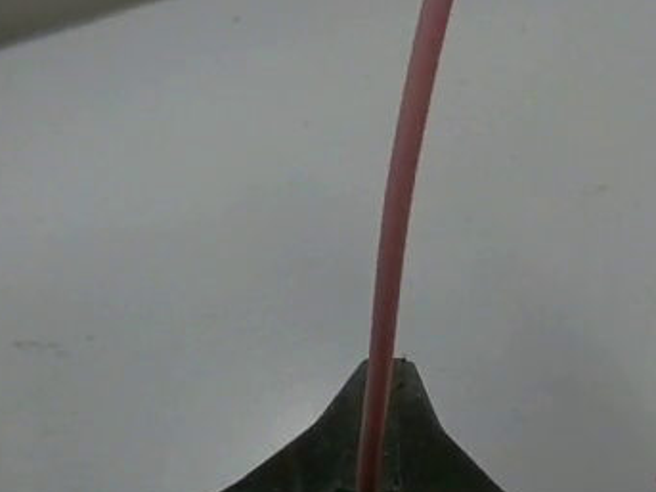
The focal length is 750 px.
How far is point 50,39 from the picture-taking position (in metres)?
0.57

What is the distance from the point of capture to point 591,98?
0.46m

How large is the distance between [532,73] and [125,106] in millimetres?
266

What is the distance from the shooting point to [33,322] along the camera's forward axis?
1.331ft

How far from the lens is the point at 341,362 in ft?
1.20

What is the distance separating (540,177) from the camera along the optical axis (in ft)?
1.40

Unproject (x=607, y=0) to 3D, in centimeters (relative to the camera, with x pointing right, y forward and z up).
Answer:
(20.0, 52.5, 17.6)

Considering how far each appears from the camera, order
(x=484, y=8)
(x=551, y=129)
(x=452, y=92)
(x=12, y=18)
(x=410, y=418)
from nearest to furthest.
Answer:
(x=410, y=418) < (x=551, y=129) < (x=452, y=92) < (x=484, y=8) < (x=12, y=18)

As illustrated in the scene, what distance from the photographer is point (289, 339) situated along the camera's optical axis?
37.9 centimetres

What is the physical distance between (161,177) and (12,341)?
0.412ft

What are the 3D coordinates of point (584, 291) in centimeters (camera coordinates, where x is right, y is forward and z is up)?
(13.2, 37.4, -2.4)

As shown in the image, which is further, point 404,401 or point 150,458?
point 150,458

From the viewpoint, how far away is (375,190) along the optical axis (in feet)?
1.43

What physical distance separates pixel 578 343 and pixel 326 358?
124 millimetres

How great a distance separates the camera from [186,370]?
0.38 m

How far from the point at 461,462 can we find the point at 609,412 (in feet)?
0.88

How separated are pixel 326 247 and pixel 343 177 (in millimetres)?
53

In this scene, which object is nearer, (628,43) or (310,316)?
(310,316)

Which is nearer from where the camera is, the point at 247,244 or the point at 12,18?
the point at 247,244

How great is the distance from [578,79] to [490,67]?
0.190 ft

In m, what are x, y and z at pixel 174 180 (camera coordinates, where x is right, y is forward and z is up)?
(-0.089, 0.460, 0.038)

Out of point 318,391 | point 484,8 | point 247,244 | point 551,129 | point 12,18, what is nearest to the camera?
point 318,391

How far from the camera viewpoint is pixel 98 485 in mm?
343
